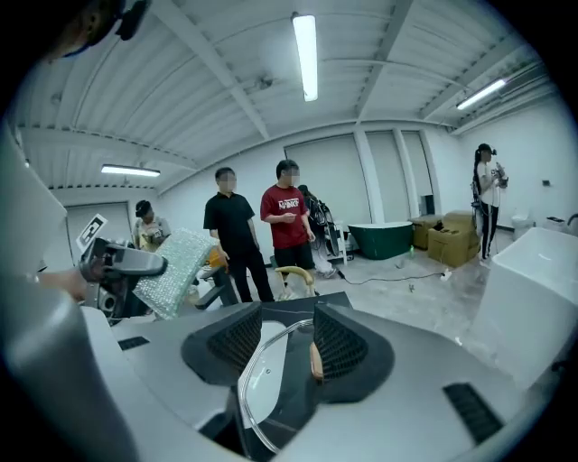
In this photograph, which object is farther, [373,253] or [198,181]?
[198,181]

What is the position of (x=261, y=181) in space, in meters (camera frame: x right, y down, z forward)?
(-0.618, -1.184, 2.828)

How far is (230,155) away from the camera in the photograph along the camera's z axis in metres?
2.803

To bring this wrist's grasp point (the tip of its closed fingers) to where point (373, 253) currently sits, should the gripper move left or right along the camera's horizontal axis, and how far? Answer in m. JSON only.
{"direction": "right", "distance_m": 1.508}

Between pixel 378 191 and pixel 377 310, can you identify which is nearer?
pixel 377 310

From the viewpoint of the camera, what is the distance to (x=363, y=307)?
48.41 inches

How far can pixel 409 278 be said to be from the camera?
139.0cm

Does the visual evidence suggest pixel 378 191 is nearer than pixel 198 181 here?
Yes

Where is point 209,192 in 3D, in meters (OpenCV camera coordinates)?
(-2.015, -1.082, 3.029)

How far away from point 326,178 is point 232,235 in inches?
92.78

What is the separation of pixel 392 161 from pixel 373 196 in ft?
3.397

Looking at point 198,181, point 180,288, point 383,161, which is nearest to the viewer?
point 180,288

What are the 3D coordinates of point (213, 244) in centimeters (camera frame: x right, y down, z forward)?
(-11.4, 1.4, 18.9)

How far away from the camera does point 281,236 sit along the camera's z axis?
145.2 cm

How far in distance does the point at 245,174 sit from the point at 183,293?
3195 millimetres

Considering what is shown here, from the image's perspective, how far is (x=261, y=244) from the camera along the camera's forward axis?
3021mm

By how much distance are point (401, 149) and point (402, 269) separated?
263.7 cm

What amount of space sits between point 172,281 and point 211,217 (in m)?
1.178

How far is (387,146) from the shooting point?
2358 millimetres

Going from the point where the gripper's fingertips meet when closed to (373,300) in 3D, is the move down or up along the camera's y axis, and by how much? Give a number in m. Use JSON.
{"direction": "down", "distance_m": 0.662}

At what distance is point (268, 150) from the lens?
268.7 centimetres

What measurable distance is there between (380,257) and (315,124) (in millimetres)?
2843

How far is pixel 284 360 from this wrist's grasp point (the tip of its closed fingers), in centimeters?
25.3

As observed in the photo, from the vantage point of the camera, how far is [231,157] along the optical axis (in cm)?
281.4

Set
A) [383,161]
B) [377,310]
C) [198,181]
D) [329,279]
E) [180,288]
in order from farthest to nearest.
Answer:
1. [198,181]
2. [383,161]
3. [329,279]
4. [377,310]
5. [180,288]

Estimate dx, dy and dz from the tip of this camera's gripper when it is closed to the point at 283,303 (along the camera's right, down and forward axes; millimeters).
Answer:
(-17, 190, 351)

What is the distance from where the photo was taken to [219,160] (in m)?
2.714
